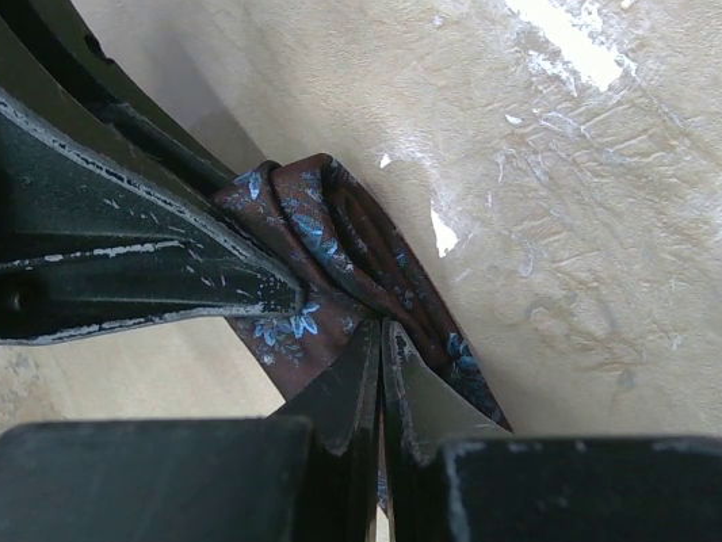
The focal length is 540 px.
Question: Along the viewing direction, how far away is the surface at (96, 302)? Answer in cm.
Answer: 14.5 centimetres

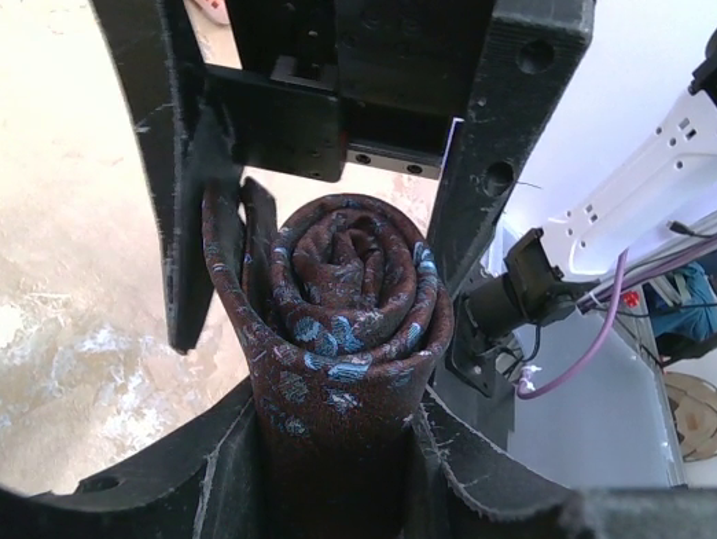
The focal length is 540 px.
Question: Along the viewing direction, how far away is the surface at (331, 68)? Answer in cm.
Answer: 17.0 centimetres

